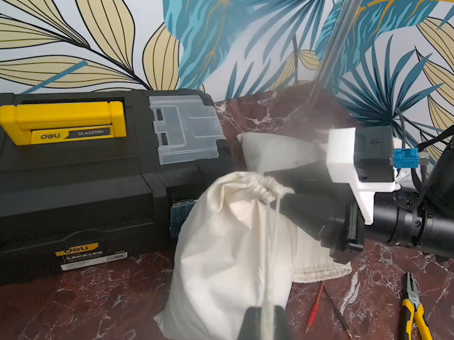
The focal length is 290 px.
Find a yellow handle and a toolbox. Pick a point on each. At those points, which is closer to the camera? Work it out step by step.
Yellow handle: at (425, 332), depth ≈ 49.3 cm
Toolbox: at (5, 188), depth ≈ 31.0 cm
Compare the depths: 31.0 < 49.3
Closer: toolbox
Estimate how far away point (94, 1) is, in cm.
47.5
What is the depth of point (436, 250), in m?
0.278
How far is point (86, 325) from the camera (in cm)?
39.9
